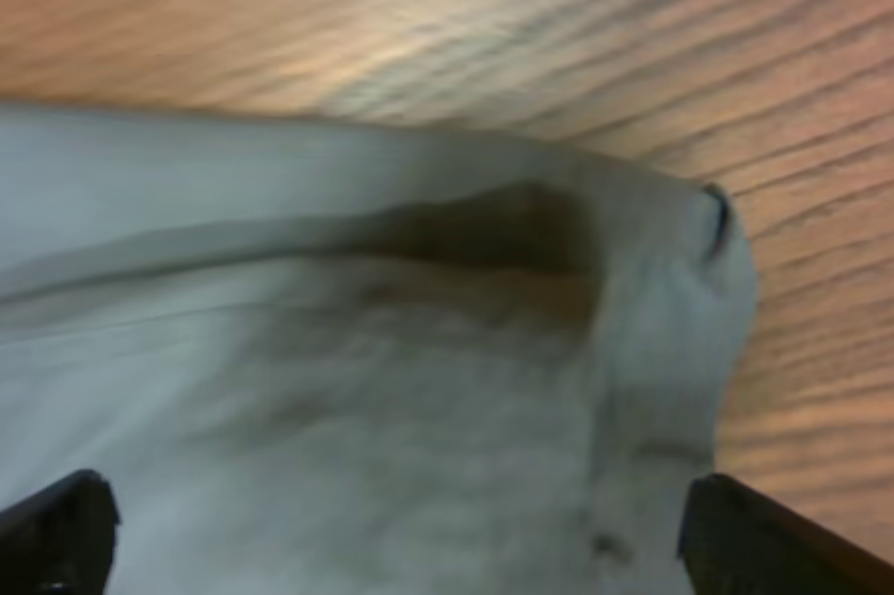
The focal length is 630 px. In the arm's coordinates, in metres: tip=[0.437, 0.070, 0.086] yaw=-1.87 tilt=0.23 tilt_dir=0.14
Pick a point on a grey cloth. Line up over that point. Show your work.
Grey cloth: pixel (371, 336)
Spot straight below the gripper: (430, 332)
Offset right in the picture: about -0.017 m
Offset up in the picture: about -0.001 m
Picture right, in the arm's axes = (cos(yaw), sin(yaw)) = (cos(-1.87), sin(-1.87)) = (-0.295, -0.956)
Picture up, in the arm's axes = (-sin(yaw), cos(yaw)) = (0.956, -0.295)
Move = offset right * picture right + offset up * picture up = -0.017 * (-0.295, -0.956) + (-0.001) * (0.956, -0.295) = (0.004, 0.017) m
Target = tip + move = (0.437, 0.070) + (0.004, 0.017) = (0.441, 0.087) m
Length of the move = sqrt(0.004^2 + 0.017^2) = 0.017 m
Lined up before moving (within 0.02 m)? 0.017 < 0.02, so yes
